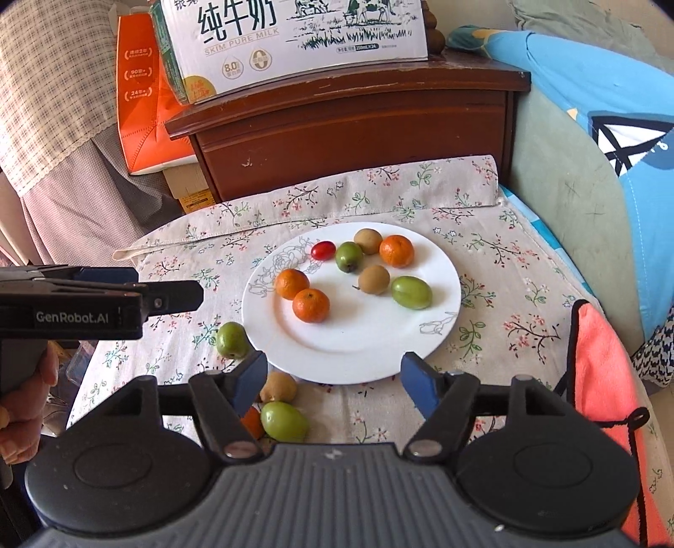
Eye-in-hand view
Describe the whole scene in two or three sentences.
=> A white plate holding small orange, green, brown and red fruits sits on a floral cloth, with a few more fruits lying beside it. Behind it, a milk carton stands on a dark reddish-brown wooden cabinet, with blue bedding to the right. A black gripper is in the foreground, and a hand holds another black device on the left.
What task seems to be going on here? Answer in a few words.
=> Moving fruit on or off a plate
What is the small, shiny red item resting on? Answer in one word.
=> Plate
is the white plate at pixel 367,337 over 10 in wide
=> no
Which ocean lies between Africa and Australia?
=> The Indian Ocean
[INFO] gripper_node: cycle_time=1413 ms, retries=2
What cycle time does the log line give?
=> 1413 ms
